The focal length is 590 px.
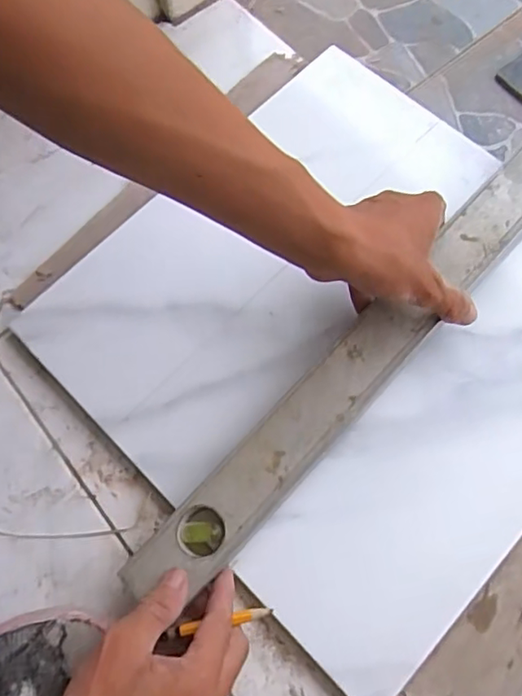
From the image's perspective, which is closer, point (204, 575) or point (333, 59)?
point (204, 575)

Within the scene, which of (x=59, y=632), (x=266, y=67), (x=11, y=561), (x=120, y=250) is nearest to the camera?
(x=59, y=632)

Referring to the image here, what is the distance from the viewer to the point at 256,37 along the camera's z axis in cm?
57.4

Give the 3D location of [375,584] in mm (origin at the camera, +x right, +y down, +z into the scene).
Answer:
(80, 163, 420)

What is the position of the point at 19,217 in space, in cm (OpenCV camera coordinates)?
(-21.8, -11.9, 53.8)

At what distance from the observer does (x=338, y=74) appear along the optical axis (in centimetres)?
53.0

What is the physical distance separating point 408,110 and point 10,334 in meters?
0.399

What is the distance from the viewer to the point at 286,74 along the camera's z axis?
55.9 cm

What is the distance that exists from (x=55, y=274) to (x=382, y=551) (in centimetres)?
34.4

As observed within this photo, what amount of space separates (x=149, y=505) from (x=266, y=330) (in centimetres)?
15.9

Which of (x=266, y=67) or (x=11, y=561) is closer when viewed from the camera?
(x=11, y=561)

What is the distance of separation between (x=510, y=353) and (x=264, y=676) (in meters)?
0.291

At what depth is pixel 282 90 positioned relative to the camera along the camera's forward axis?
0.539 metres

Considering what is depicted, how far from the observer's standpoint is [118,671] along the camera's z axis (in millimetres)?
338

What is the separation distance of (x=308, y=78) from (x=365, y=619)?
0.456 m

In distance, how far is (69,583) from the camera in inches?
17.44

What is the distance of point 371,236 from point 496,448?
191 millimetres

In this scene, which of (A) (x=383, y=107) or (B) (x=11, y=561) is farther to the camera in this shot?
(A) (x=383, y=107)

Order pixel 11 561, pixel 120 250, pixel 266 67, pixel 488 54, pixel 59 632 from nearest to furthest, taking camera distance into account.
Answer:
1. pixel 59 632
2. pixel 11 561
3. pixel 120 250
4. pixel 266 67
5. pixel 488 54

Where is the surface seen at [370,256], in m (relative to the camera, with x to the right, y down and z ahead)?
(0.067, -0.056, 0.356)

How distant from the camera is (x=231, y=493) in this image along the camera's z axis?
0.419m

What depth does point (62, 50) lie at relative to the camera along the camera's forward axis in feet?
0.759

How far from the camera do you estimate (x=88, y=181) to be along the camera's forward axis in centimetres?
54.0
